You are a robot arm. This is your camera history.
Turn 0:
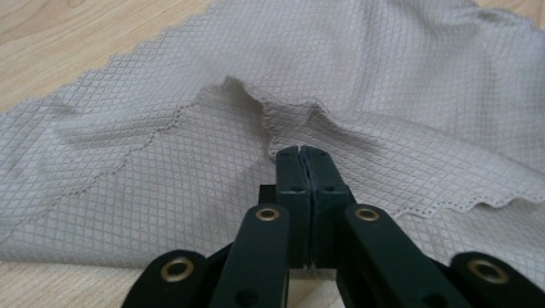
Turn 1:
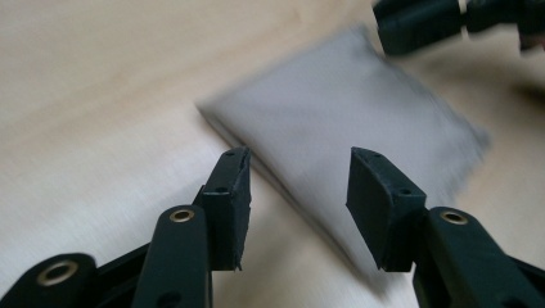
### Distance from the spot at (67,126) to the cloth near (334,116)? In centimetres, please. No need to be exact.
14 cm

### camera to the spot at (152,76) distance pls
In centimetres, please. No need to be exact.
16 cm

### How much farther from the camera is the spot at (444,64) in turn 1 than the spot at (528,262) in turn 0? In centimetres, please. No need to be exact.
12 cm

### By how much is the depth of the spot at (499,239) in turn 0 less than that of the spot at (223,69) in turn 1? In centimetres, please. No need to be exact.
8 cm

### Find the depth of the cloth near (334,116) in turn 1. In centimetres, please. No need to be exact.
16 cm

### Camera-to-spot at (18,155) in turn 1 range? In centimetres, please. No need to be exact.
12 cm

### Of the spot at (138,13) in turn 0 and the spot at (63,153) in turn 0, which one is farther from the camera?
the spot at (138,13) in turn 0

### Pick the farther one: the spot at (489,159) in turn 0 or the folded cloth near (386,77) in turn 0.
the folded cloth near (386,77) in turn 0

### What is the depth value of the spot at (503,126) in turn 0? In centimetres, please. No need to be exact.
12 cm

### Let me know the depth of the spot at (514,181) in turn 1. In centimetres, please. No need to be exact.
16 cm

